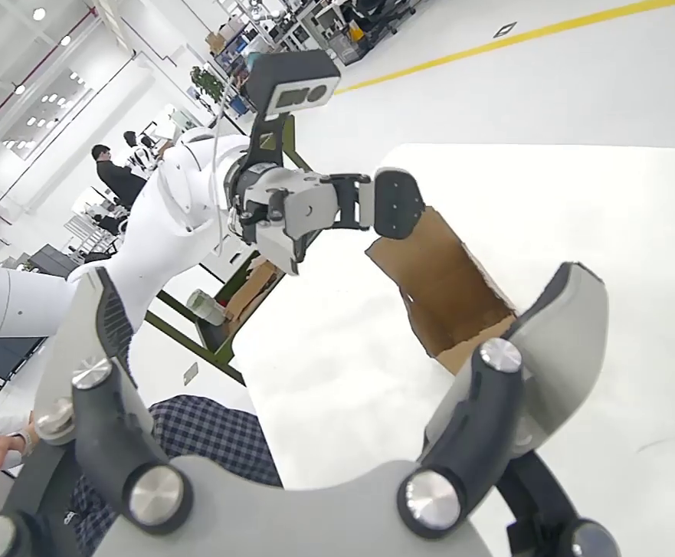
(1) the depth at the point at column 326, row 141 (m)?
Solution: 2.77
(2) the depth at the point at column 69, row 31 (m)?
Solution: 4.93
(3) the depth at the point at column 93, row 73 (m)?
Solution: 5.23
